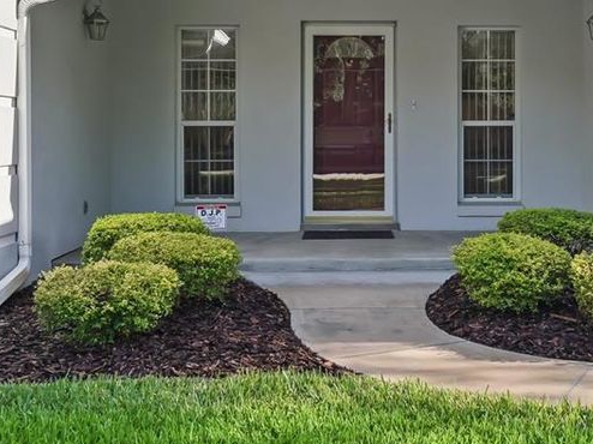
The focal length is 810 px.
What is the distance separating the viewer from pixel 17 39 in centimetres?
644

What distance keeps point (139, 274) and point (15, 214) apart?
1.89 metres

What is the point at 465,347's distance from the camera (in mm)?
5210

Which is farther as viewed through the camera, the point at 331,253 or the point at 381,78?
the point at 381,78

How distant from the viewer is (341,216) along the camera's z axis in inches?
367

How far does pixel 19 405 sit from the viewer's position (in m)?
4.22

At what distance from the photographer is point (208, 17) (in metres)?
9.09

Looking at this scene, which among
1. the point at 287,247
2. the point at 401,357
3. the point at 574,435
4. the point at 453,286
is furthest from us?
the point at 287,247

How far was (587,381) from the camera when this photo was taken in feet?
14.7

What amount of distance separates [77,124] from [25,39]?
176cm

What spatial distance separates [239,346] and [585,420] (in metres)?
2.25

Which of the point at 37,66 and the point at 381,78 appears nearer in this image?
the point at 37,66

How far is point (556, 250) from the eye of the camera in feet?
18.6

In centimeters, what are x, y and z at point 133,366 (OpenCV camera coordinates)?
(-94, 83, 496)

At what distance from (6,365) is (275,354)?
157cm

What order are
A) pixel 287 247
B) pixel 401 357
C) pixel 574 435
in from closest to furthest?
pixel 574 435 < pixel 401 357 < pixel 287 247

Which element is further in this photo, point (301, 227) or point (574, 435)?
point (301, 227)

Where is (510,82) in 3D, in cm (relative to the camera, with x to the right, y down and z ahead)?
(247, -161, 910)

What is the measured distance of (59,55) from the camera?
7.59 m

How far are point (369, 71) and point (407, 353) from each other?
479cm

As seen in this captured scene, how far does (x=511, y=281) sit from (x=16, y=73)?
4085mm

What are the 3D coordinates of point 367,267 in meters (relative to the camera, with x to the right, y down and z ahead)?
(0.64, 0.40, 7.25)

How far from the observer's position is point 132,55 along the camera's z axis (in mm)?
9222
